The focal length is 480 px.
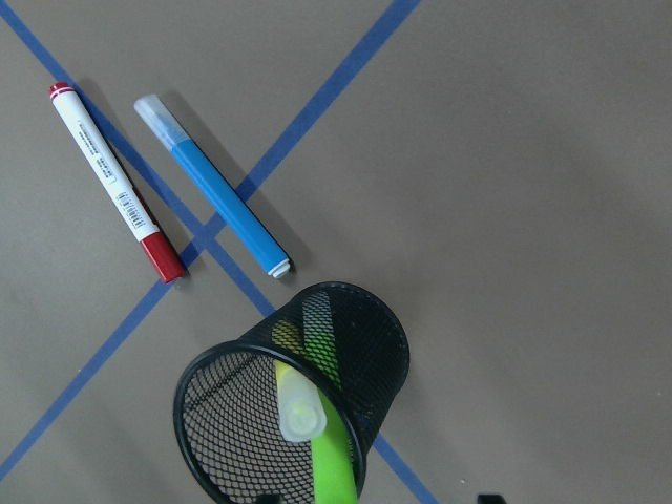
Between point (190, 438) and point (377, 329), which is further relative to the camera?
point (377, 329)

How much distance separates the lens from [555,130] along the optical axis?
0.220m

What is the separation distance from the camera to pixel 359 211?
26.3 cm

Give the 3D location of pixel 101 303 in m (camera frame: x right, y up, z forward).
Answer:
(-0.170, -0.039, 0.350)

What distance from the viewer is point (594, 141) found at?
21.5cm

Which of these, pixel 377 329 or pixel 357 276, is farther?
pixel 357 276

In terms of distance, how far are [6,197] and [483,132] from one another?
0.342 meters

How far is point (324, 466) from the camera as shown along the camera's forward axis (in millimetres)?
181

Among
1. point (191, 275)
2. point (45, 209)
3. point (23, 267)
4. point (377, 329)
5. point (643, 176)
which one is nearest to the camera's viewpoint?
point (643, 176)

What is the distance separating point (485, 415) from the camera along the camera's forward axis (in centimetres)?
26.4

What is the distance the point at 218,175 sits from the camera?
284 millimetres

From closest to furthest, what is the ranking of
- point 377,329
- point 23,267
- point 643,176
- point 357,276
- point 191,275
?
1. point 643,176
2. point 377,329
3. point 357,276
4. point 191,275
5. point 23,267

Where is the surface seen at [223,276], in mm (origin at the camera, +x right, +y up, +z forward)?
(-72, -17, 307)

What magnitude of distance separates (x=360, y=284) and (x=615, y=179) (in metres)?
0.135

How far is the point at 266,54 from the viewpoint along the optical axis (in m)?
0.262

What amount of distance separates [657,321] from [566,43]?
0.436ft

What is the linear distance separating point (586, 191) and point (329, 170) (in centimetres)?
12.7

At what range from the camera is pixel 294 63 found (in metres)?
0.258

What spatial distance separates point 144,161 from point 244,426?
0.175m

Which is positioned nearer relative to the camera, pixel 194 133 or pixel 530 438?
pixel 530 438

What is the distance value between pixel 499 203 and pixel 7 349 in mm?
405

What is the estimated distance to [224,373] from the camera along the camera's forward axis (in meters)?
0.239

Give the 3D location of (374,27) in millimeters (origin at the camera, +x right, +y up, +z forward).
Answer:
(19, 110, 239)
